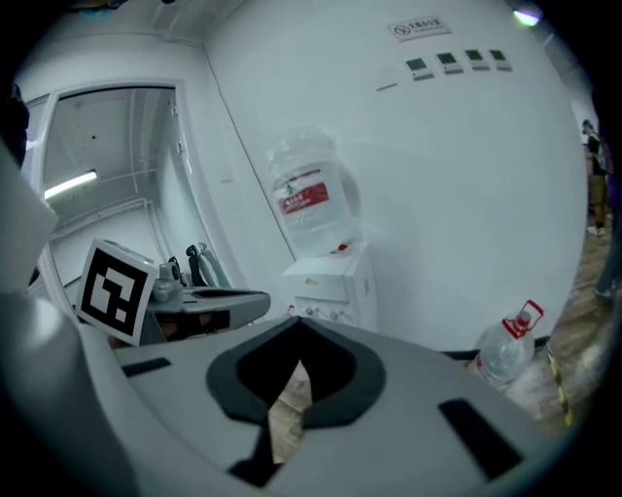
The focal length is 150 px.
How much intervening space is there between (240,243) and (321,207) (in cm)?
65.0

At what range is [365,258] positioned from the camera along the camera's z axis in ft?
1.76

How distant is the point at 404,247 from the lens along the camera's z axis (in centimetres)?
52.3

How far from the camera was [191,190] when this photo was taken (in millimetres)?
696

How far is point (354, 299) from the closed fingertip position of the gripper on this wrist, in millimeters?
374

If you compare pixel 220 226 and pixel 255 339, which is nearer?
pixel 255 339

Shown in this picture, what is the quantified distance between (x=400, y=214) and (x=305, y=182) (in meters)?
0.37

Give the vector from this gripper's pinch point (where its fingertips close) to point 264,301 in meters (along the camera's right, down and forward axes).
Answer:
(-0.039, 0.007, 0.049)

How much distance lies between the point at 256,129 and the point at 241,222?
0.56 metres

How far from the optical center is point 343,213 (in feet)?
1.51

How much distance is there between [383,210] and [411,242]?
16.9 centimetres

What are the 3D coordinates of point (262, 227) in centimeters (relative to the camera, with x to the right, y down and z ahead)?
(-26.6, -12.7, 88.4)

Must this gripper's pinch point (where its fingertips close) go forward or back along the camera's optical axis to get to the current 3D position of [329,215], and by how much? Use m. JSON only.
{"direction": "forward", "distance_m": 0.337}

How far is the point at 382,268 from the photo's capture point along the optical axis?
23.72 inches

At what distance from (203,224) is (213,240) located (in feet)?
0.35

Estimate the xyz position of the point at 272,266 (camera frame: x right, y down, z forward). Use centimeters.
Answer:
(-22.3, 12.3, 96.8)

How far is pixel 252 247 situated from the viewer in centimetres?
93.3

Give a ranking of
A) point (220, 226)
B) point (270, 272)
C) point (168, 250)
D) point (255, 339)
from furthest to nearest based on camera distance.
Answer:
point (168, 250)
point (270, 272)
point (220, 226)
point (255, 339)

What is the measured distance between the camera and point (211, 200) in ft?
2.50

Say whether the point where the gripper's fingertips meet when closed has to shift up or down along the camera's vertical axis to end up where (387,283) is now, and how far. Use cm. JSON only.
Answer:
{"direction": "down", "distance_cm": 11.2}

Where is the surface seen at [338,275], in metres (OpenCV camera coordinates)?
(0.096, 0.079, 0.420)

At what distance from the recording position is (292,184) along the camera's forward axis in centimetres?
42.0

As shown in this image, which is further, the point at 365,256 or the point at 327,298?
the point at 365,256

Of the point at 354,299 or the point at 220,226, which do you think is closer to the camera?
the point at 354,299

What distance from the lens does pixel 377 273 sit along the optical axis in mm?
623

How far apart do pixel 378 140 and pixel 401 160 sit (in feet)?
0.37

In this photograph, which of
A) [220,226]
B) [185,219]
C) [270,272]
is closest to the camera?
[220,226]
